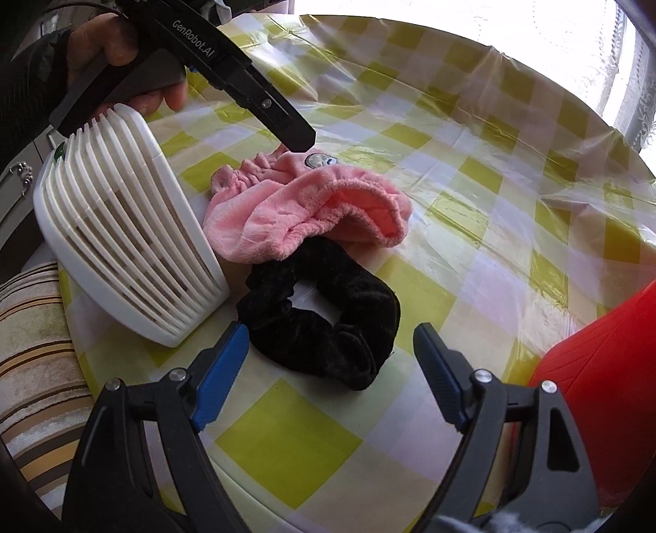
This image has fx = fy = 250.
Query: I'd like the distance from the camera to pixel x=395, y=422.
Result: 4.3 inches
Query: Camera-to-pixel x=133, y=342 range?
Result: 4.8 inches
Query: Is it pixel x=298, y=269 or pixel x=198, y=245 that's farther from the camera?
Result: Pixel x=298, y=269
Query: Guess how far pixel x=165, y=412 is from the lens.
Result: 2.0 inches
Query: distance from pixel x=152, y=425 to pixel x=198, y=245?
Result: 4.5 inches
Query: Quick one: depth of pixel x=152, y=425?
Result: 3.6 inches
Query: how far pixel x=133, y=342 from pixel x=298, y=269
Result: 4.9 inches
